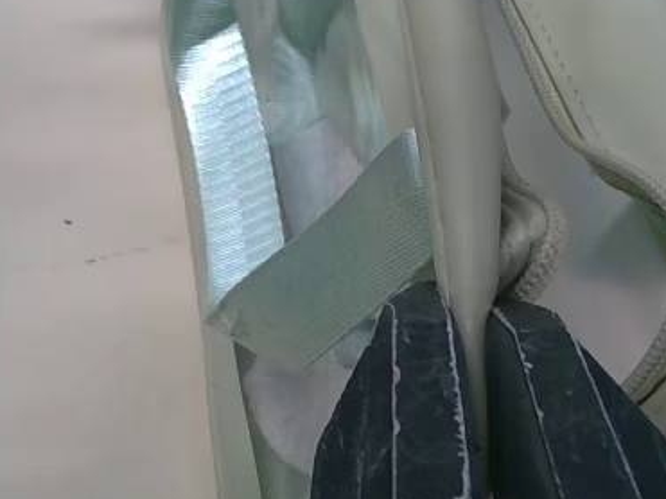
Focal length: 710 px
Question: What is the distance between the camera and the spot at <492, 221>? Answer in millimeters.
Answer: Looks like 91 millimeters.

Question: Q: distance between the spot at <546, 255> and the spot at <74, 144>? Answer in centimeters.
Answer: roughly 21.7 centimeters

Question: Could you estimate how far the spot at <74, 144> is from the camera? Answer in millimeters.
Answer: The depth is 269 millimeters.

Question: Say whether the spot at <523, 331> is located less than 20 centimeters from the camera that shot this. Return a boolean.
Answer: true

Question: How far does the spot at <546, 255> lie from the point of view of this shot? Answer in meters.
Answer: It's about 0.093 meters away.

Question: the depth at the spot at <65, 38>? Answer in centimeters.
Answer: Roughly 29.1 centimeters from the viewpoint.

